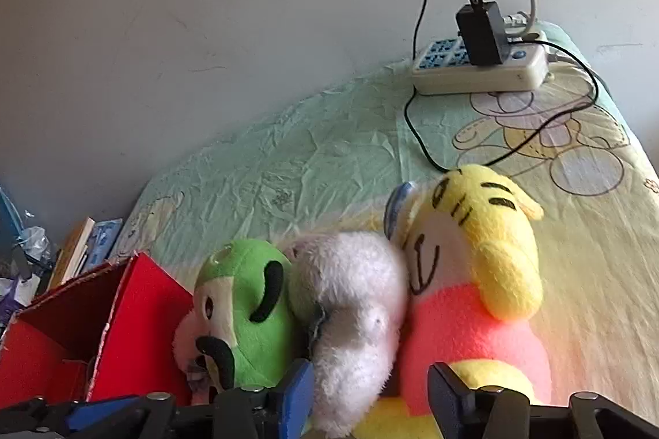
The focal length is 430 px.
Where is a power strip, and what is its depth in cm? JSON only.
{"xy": [441, 69], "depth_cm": 46.1}
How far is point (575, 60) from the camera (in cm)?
39.8
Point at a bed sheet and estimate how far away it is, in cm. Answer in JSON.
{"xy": [627, 325], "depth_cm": 24.2}
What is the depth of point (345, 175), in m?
0.470
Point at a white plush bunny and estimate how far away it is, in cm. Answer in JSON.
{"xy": [348, 280], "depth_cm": 23.0}
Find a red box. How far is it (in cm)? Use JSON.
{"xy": [114, 317], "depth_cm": 27.3}
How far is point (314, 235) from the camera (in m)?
0.431
